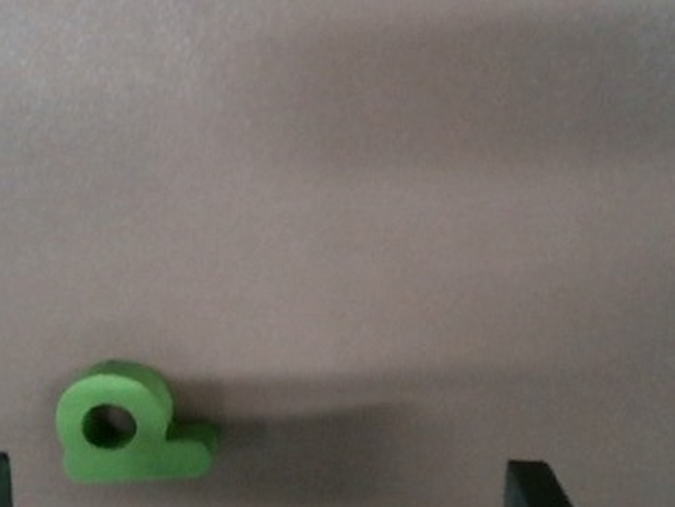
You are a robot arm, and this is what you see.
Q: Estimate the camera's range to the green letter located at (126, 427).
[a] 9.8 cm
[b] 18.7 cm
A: b
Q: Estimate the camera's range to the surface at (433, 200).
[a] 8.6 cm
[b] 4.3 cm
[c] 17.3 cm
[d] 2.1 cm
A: c
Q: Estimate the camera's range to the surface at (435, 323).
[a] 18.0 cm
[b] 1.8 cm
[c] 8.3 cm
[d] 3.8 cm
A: a
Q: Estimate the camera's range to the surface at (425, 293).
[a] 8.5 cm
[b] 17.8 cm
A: b
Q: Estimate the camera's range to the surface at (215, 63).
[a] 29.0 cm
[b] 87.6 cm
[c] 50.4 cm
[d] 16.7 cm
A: d
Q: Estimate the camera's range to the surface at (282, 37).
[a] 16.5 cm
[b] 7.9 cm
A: a
